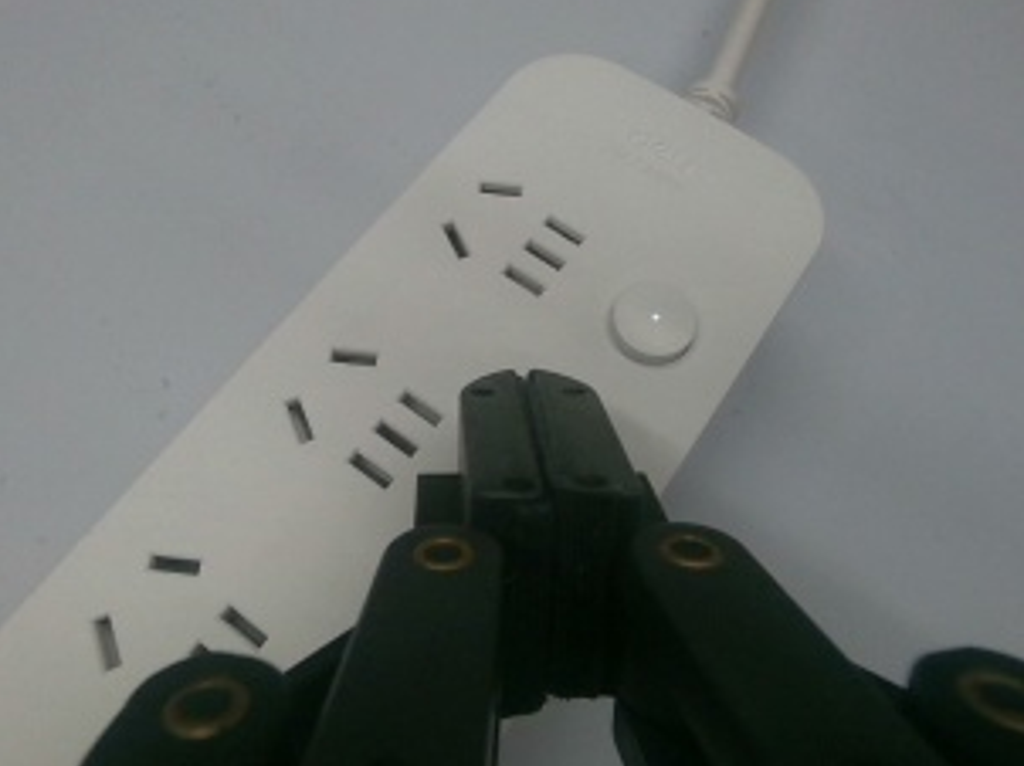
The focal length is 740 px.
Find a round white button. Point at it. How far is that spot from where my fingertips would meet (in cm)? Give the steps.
Where the fingertips would meet: at (501, 428), depth ≈ 11.2 cm
Round white button: at (652, 313), depth ≈ 12.3 cm
Forward = object depth − fingertip depth = 12.3 − 11.2 = 1.1 cm
Right of the fingertips ≈ 2.6 cm
Down from the fingertips ≈ -1.9 cm
Distance = √(forward² + right² + down²) = √(1.1² + 2.6² + (-1.9)²) = 3.4 cm
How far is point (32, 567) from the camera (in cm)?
13.9
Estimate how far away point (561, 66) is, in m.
0.145
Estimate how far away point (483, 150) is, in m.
0.137
